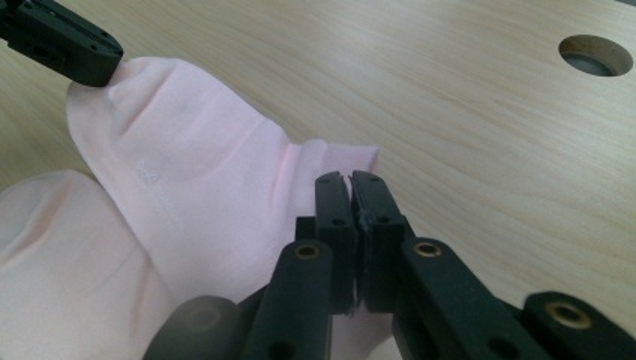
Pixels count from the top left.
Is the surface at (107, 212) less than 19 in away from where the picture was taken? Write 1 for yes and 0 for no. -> 1
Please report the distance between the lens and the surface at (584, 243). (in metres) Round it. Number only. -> 0.17
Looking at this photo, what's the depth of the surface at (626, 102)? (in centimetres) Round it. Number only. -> 22
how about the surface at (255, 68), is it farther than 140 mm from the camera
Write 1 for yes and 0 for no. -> 1
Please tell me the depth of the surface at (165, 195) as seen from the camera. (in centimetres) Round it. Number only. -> 17
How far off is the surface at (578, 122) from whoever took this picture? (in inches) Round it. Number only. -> 8
